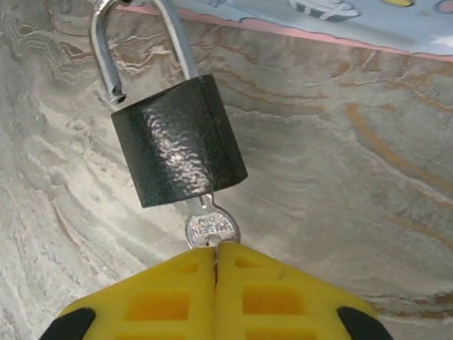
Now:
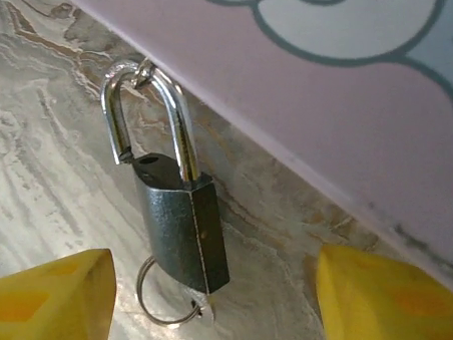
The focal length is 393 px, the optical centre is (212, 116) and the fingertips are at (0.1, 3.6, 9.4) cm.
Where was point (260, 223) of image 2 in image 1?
[294, 99]
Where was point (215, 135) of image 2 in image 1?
[233, 48]
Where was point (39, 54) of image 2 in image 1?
[88, 65]
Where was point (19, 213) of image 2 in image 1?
[104, 193]
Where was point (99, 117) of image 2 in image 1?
[141, 86]
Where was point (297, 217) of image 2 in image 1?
[325, 76]
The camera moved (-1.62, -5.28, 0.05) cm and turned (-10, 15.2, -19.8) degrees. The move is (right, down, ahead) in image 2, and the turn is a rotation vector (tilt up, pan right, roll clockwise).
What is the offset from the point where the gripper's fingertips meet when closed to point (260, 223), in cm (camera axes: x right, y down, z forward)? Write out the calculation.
In image 1: (294, 99)
Lens distortion: small
Corrected for the turn = (294, 99) rotated by (10, -15.2, 19.8) degrees = (204, 42)
Parallax in y = 42 - 223 = -181 px
Pixels from centre = 42 - 116 = -74 px
Depth = (focal length * move down - pixels from centre * move ahead) / parallax = (393 * (-5.28) - (-74) * 0.05) / (-181) = (-2075.04 - (-3.7)) / (-181) = -2071.34 / (-181) = 11.4 cm
Right of the camera = (x - centre x) * depth / focal length = (260 - 212) * 11.4 / 393 = 1.4 cm
Down from the camera = (y - centre y) * depth / focal length = (223 - 116) * 11.4 / 393 = 3.1 cm
From the fingertips = (right, down, depth) - fingertips = (1.4, 3.1, 11.4) - (0.1, 3.6, 9.4) = (1.3, -0.5, 2.0) cm
Between the fingers? no
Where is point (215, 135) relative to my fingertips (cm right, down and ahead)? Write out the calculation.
In image 1: (233, 48)
Lens distortion: small
Corrected for the turn = (233, 48) rotated by (10, -15.2, 19.8) degrees = (164, -33)
Parallax in y = -33 - 135 = -168 px
Pixels from centre = -33 - 116 = -149 px
Depth = (focal length * move down - pixels from centre * move ahead) / parallax = (393 * (-5.28) - (-149) * 0.05) / (-168) = (-2075.04 - (-7.45)) / (-168) = -2067.59 / (-168) = 12.3 cm
Right of the camera = (x - centre x) * depth / focal length = (215 - 212) * 12.3 / 393 = 0.1 cm
Down from the camera = (y - centre y) * depth / focal length = (135 - 116) * 12.3 / 393 = 0.6 cm
From the fingertips = (right, down, depth) - fingertips = (0.1, 0.6, 12.3) - (0.1, 3.6, 9.4) = (0.0, -3.0, 2.9) cm
Between the fingers? no
